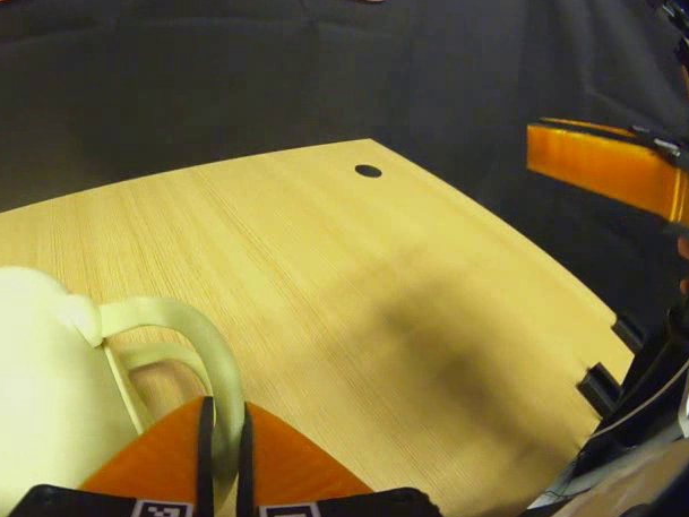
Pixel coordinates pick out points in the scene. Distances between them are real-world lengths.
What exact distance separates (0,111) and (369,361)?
2.019ft

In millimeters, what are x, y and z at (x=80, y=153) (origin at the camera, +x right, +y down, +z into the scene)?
(-395, -191, 427)

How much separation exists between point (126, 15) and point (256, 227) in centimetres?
40.6

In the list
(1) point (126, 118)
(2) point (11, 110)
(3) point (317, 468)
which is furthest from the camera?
(1) point (126, 118)

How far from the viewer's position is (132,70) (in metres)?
0.378

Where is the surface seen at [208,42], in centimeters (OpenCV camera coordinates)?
(-16.9, -36.1, 41.4)

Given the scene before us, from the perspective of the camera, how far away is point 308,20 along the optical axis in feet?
1.562

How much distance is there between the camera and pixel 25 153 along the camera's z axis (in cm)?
35.8

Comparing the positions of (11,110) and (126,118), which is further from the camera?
(126,118)

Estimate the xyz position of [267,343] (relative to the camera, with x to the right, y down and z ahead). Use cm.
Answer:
(-8.4, 11.1, 39.6)

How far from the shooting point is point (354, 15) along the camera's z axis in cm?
50.0

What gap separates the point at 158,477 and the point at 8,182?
0.589 meters

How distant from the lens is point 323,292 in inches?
18.63

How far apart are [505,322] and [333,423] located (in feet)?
0.998

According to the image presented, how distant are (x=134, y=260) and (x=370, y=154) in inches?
22.54

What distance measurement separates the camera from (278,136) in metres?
0.650

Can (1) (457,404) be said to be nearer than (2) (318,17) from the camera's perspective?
Yes

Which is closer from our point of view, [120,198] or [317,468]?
[317,468]

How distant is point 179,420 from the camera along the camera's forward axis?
115 mm

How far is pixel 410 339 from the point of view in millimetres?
441

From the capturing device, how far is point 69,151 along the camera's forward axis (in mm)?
410

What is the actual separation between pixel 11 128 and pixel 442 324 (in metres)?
0.680

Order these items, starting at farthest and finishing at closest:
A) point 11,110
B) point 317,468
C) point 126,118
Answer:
point 126,118, point 11,110, point 317,468
